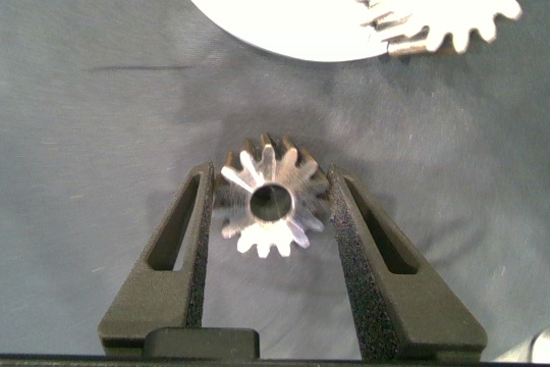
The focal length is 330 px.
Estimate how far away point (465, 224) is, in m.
0.156
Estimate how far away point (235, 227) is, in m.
0.121
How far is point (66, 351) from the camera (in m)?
0.171
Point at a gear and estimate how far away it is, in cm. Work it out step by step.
Pixel: (275, 205)
Edge pixels: (274, 145), (274, 245)
Size in the image = 245 − 145 = 100 px
Real size ≈ 3.7 cm
Distance = focal length × real size / size in the image = 330 × 3.7 / 100 = 12.2 cm
